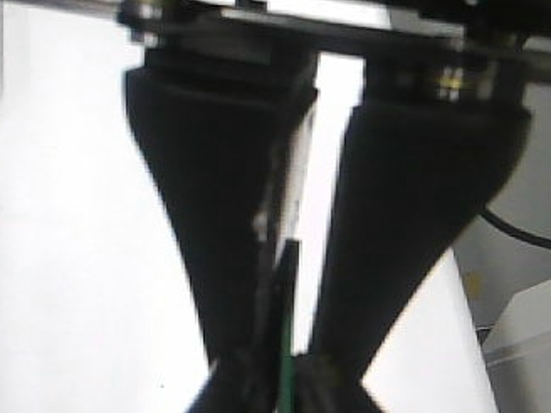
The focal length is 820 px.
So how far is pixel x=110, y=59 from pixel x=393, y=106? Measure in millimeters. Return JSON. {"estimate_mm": 269}
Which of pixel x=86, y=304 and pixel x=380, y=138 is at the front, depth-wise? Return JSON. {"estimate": "pixel x=380, y=138"}
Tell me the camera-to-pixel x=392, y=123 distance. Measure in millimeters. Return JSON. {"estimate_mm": 113}
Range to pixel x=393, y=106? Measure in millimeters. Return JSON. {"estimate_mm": 112}
